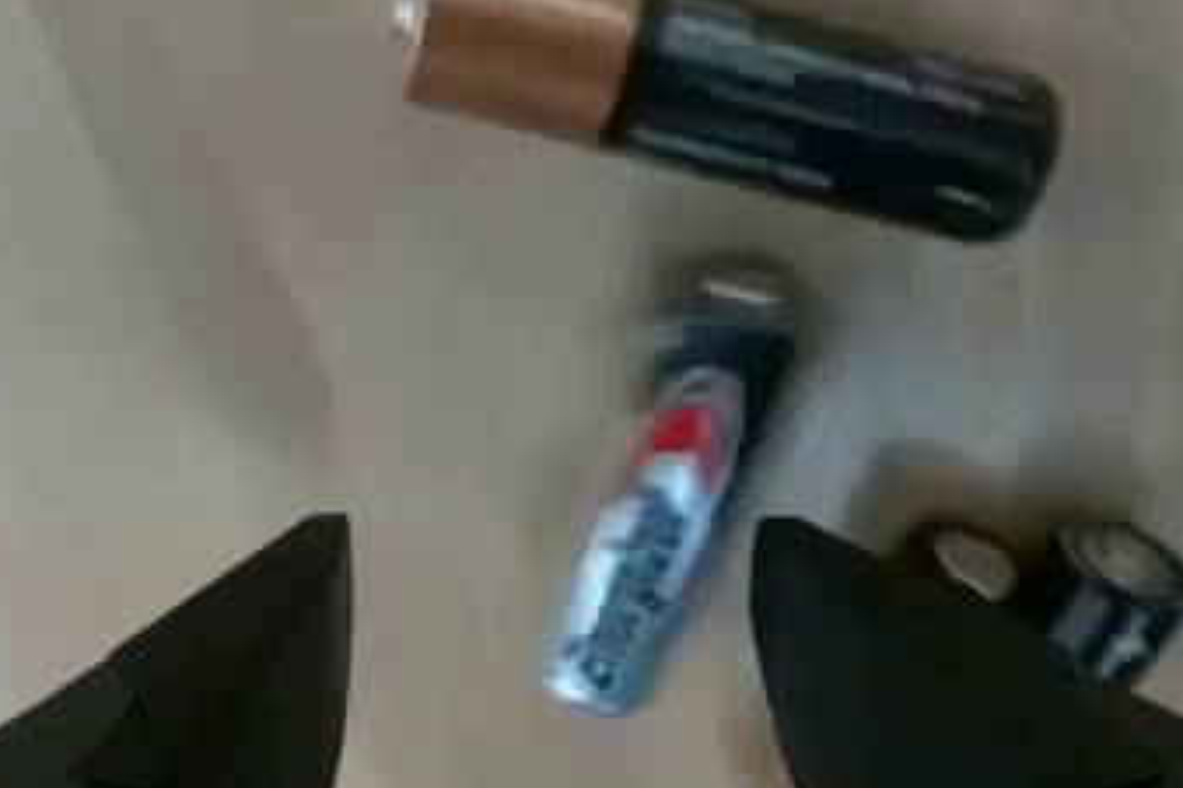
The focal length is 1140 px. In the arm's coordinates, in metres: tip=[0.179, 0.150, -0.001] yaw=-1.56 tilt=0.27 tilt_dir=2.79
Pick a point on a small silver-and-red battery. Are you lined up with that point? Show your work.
Small silver-and-red battery: at (666, 541)
Going straight down, the gripper lands at: (572, 531)
Error right in the image ≈ 0.009 m
Error up in the image ≈ 0.003 m
Image right, in the arm's axes = (cos(yaw), sin(yaw)) = (cos(-1.56), sin(-1.56)) = (0.011, -1.000)
Image up, in the arm's axes = (-sin(yaw), cos(yaw)) = (1.000, 0.011)
Move = error right · image right + error up · image up = 0.009 · (0.011, -1.000) + 0.003 · (1.000, 0.011) = (0.003, -0.009) m
Goal = tip + move = (0.179, 0.150) + (0.003, -0.009) = (0.182, 0.141) m
Length of the move = √(0.003² + (-0.009)²) = 0.009 m
Lined up (within 0.02 m)? 0.009 < 0.02, so yes
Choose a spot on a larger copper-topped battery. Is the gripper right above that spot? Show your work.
Larger copper-topped battery: at (733, 82)
Going straight down, the gripper lands at: (572, 531)
Error right in the image ≈ 0.009 m
Error up in the image ≈ 0.048 m
Image right, in the arm's axes = (cos(yaw), sin(yaw)) = (cos(-1.56), sin(-1.56)) = (0.011, -1.000)
Image up, in the arm's axes = (-sin(yaw), cos(yaw)) = (1.000, 0.011)
Move = error right · image right + error up · image up = 0.009 · (0.011, -1.000) + 0.048 · (1.000, 0.011) = (0.048, -0.008) m
Goal = tip + move = (0.179, 0.150) + (0.048, -0.008) = (0.227, 0.142) m
Length of the move = √(0.048² + (-0.008)²) = 0.049 m
Lined up (within 0.02 m)? 0.049 ≥ 0.02, so no
